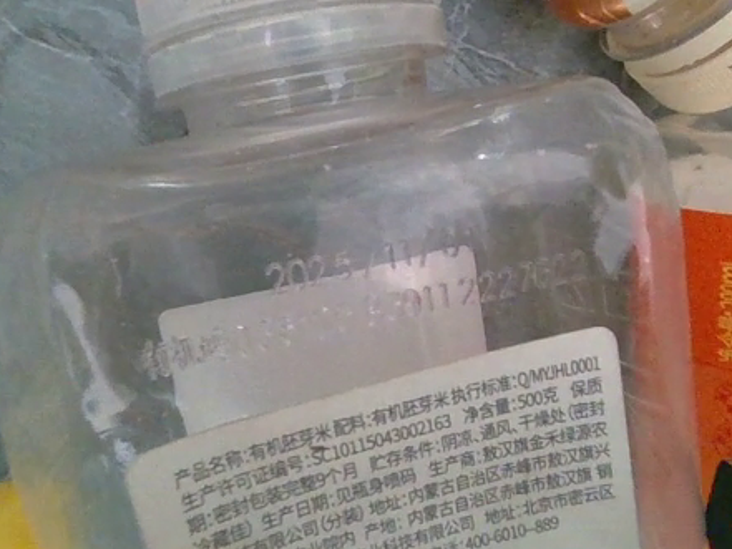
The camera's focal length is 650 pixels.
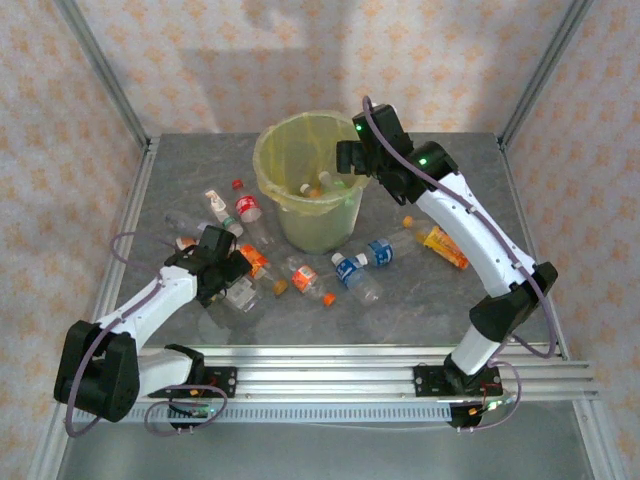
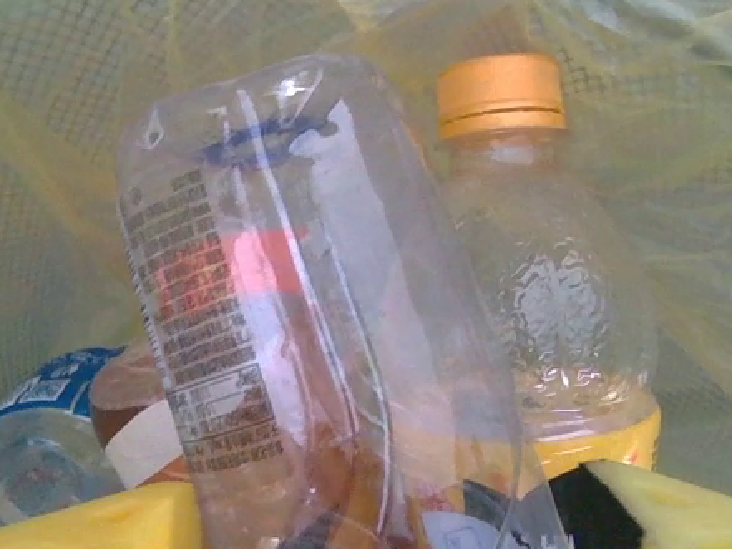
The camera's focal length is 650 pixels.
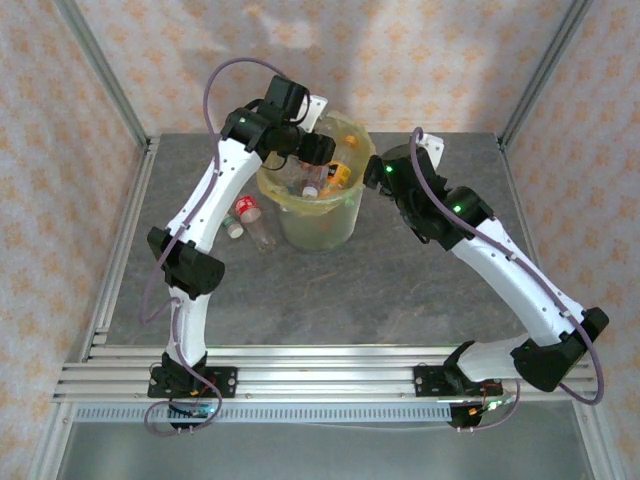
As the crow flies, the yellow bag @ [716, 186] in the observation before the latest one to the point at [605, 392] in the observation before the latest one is 5.6cm.
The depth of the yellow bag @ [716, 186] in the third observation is 15.0cm.
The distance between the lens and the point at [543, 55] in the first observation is 12.6cm.
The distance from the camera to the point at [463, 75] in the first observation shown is 12.3cm.
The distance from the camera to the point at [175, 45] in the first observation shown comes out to 8.0cm.
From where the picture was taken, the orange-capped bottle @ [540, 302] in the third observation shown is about 13.9cm away.
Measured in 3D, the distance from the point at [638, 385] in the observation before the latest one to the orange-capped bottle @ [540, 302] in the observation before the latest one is 3.0cm.
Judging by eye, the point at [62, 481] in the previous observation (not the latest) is 17.8cm from the camera.
